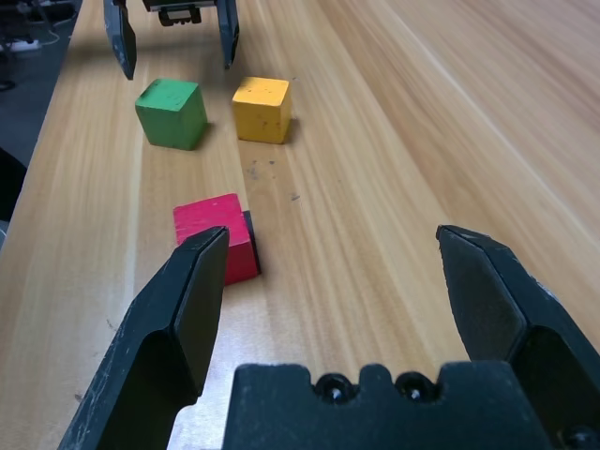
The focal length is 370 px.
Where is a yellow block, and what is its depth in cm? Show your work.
Position in the image: (263, 98)
Edges: (258, 140), (264, 79)
Span in the image = sqrt((264 - 258)^2 + (140 - 79)^2) = 61 px
True span: about 5.1 cm
Depth = focal length * true span / span in the image = 370 * 5.1 / 61 = 30.9 cm
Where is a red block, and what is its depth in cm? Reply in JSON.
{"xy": [219, 211], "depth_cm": 21.8}
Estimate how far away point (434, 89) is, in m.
0.366
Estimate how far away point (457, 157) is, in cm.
30.4
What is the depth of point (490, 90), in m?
0.365
